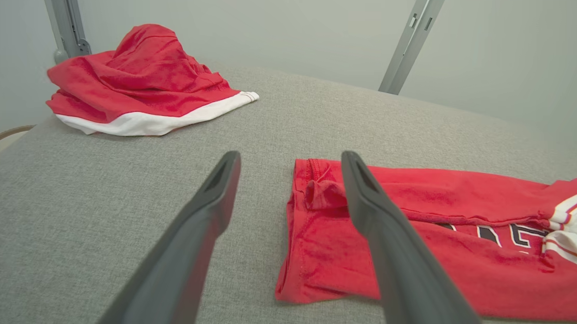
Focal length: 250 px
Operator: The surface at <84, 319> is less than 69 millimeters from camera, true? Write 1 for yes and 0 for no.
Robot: 0
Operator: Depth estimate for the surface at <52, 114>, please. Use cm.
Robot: 29 centimeters
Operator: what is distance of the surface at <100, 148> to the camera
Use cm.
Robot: 25 centimeters
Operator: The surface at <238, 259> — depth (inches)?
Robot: 8 inches
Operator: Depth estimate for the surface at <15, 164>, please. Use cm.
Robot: 22 centimeters
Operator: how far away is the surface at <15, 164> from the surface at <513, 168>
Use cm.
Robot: 60 centimeters
